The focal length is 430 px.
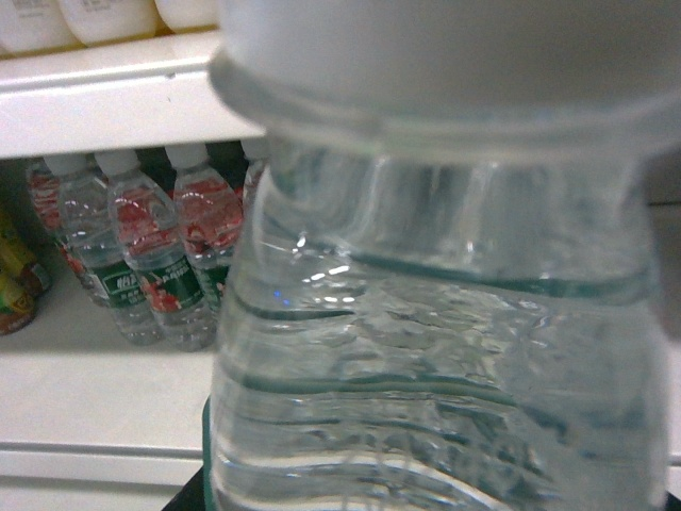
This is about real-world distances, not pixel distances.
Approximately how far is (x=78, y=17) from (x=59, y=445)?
0.373 meters

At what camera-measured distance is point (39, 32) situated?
33.4cm

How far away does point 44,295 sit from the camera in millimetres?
603

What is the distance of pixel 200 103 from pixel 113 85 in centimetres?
4.1

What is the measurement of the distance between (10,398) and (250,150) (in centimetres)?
38.3

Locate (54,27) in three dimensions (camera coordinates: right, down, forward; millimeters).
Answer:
(-233, -189, 335)

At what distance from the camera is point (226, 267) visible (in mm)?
395

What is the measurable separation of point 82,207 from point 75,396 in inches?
7.87

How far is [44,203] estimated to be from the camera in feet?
1.572

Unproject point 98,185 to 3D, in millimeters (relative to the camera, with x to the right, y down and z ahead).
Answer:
(-241, -77, 408)

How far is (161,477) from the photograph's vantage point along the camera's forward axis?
0.380 meters

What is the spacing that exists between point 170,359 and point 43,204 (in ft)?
0.753

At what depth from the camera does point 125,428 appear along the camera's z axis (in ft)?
1.315

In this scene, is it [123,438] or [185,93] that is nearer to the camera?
[185,93]

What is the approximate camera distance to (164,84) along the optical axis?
0.647 ft

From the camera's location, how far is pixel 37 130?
0.210m

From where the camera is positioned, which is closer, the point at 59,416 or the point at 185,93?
the point at 185,93

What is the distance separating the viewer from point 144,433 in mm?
392

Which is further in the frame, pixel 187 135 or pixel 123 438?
pixel 123 438

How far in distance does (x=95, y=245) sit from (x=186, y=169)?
137 mm

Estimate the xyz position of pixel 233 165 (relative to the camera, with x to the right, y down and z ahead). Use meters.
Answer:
(-0.105, -0.091, 0.389)
